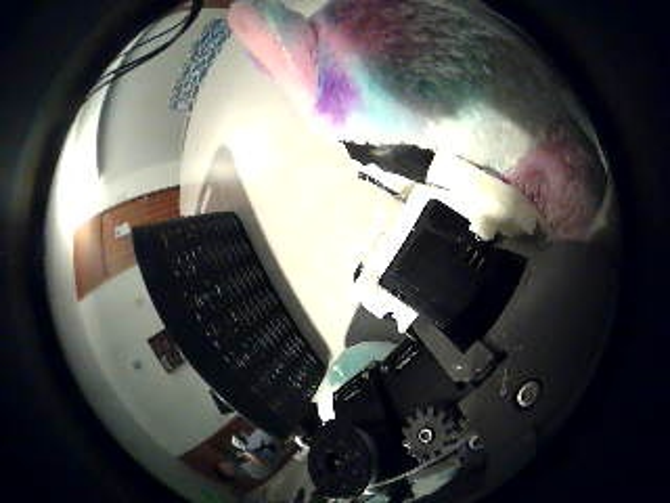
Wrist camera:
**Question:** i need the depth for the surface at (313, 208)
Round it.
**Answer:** About 5 inches.

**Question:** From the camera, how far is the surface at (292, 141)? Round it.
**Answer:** About 5 inches.

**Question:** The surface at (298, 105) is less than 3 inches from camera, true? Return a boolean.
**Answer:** False

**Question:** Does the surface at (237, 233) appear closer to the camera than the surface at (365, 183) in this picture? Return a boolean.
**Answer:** False

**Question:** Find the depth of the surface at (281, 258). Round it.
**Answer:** About 7 inches.

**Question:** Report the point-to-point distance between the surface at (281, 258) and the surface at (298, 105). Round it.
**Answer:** About 6 inches.

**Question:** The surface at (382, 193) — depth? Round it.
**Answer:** About 4 inches.

